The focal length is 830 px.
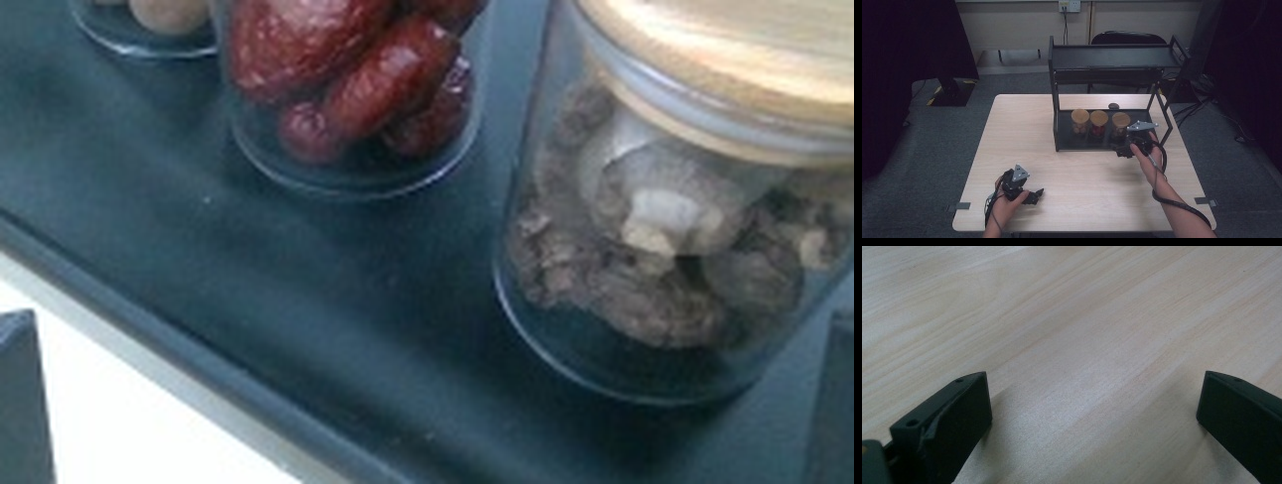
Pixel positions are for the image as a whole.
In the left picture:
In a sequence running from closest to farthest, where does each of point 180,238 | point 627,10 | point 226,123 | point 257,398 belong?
point 627,10
point 257,398
point 180,238
point 226,123

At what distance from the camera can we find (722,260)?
137 millimetres

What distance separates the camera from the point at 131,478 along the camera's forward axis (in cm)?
16.2

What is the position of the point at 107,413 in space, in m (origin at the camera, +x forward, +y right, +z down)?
(0.170, -0.068, 0.037)

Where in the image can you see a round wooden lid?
[771, 153]

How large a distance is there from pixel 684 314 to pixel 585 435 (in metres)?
0.036

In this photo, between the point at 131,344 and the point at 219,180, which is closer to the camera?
the point at 131,344

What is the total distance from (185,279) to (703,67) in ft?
0.395

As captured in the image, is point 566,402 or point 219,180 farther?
point 219,180

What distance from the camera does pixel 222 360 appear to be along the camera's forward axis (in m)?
0.165

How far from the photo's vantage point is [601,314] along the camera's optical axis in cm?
15.5

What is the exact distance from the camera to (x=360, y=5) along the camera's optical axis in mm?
163

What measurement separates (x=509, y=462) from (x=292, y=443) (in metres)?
0.044

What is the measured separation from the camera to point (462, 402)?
6.67 inches

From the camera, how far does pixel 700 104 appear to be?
0.364ft

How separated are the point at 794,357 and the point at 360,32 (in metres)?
0.113

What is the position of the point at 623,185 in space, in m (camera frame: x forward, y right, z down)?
(0.132, 0.030, -0.009)

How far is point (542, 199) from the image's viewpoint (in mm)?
150
